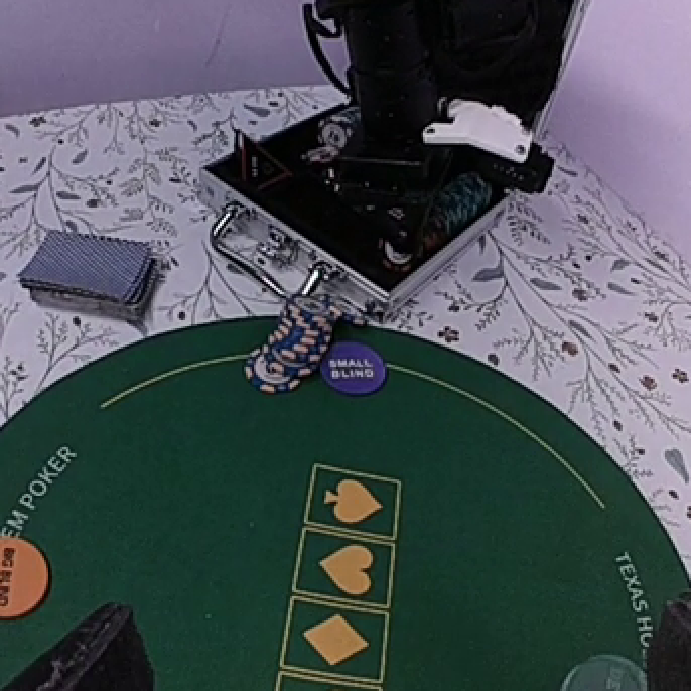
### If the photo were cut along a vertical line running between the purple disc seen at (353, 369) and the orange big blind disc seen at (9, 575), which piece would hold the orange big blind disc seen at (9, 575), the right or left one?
Left.

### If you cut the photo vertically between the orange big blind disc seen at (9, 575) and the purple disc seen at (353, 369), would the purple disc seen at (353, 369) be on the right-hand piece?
Yes.

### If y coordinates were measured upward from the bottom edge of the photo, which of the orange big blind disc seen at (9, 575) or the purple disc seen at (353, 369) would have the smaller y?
The orange big blind disc.

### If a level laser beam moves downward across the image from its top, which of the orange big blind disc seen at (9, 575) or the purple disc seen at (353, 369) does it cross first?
The purple disc.

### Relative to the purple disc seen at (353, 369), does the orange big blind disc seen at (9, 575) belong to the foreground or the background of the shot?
The foreground.

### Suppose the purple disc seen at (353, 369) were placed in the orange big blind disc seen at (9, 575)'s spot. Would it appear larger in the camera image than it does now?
Yes.

